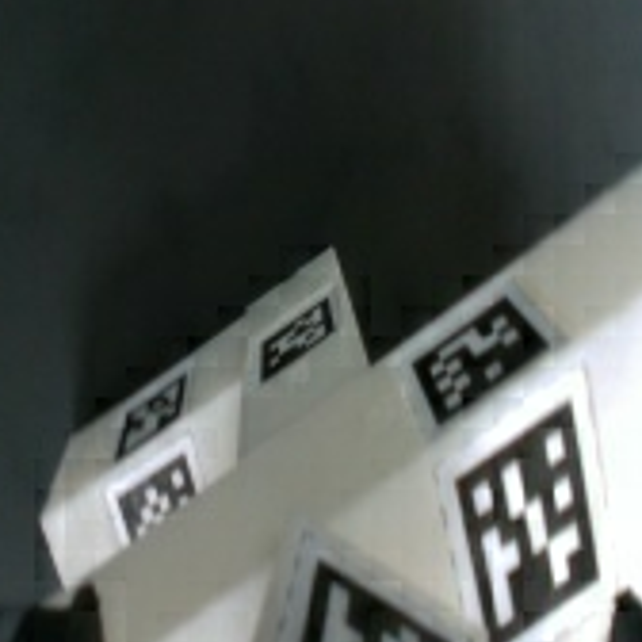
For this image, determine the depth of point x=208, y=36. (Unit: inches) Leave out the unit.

7.0

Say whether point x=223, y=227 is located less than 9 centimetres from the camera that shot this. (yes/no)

No

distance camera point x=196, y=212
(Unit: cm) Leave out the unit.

18.4

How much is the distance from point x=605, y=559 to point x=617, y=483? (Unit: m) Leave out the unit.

0.008

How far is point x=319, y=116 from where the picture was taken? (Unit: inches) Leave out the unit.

7.2

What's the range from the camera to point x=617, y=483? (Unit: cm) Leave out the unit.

9.9

